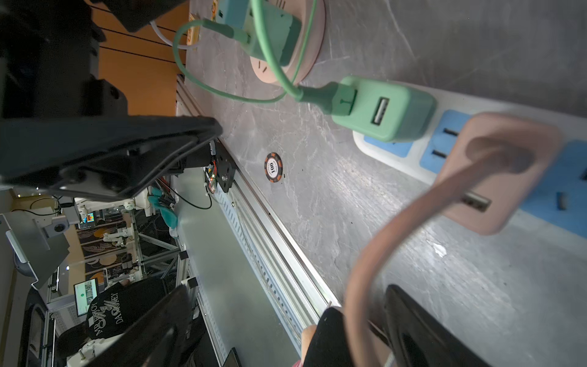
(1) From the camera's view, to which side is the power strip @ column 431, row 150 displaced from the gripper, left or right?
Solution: right
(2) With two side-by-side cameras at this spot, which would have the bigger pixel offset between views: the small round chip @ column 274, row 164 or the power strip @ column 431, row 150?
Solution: the power strip
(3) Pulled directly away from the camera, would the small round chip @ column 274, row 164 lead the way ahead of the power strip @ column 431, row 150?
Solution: yes
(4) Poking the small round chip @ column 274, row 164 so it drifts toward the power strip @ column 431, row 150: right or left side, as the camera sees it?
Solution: left
